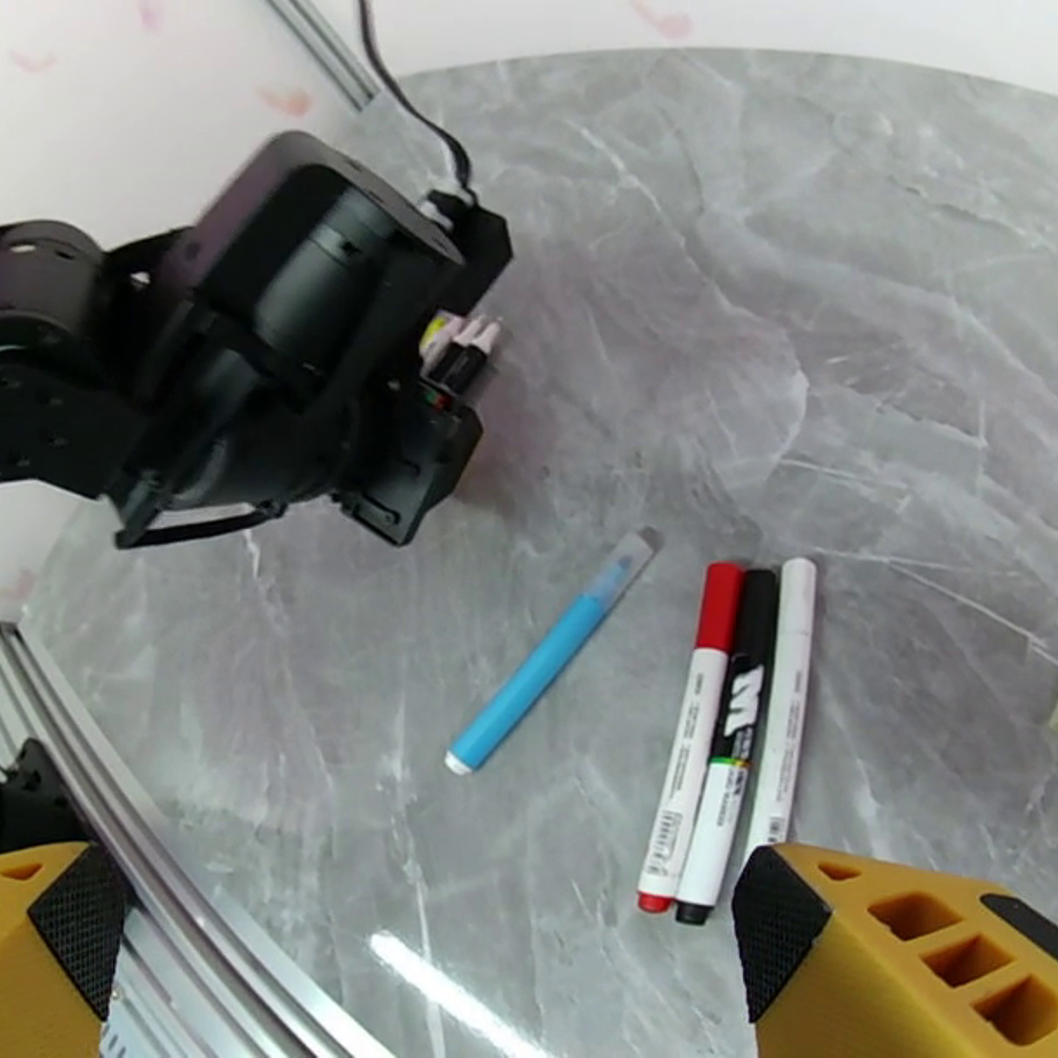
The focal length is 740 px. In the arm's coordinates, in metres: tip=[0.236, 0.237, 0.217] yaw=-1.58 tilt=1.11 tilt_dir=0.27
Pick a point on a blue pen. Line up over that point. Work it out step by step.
Blue pen: pixel (634, 552)
Going straight down, the gripper lands at: (695, 903)
Gap right in the picture ≈ -0.008 m
Gap up in the picture ≈ 0.157 m
Picture right, in the arm's axes = (cos(yaw), sin(yaw)) = (cos(-1.58), sin(-1.58)) = (-0.009, -1.000)
Picture up, in the arm's axes = (-sin(yaw), cos(yaw)) = (1.000, -0.009)
Move = gap right × picture right + gap up × picture up = -0.008 × (-0.009, -1.000) + 0.157 × (1.000, -0.009) = (0.157, 0.007) m
Target = tip + move = (0.236, 0.237) + (0.157, 0.007) = (0.393, 0.244) m
Length of the move = √(0.157² + 0.007²) = 0.157 m
Already lined up (within 0.02 m)? 0.157 ≥ 0.02, so no
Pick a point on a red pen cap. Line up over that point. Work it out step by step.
Red pen cap: pixel (721, 578)
Going straight down, the gripper lands at: (695, 903)
Gap right in the picture ≈ 0.029 m
Gap up in the picture ≈ 0.130 m
Picture right, in the arm's axes = (cos(yaw), sin(yaw)) = (cos(-1.58), sin(-1.58)) = (-0.009, -1.000)
Picture up, in the arm's axes = (-sin(yaw), cos(yaw)) = (1.000, -0.009)
Move = gap right × picture right + gap up × picture up = 0.029 × (-0.009, -1.000) + 0.130 × (1.000, -0.009) = (0.130, -0.030) m
Target = tip + move = (0.236, 0.237) + (0.130, -0.030) = (0.366, 0.207) m
Length of the move = √(0.130² + (-0.030)²) = 0.133 m
Already lined up (within 0.02 m)? 0.133 ≥ 0.02, so no
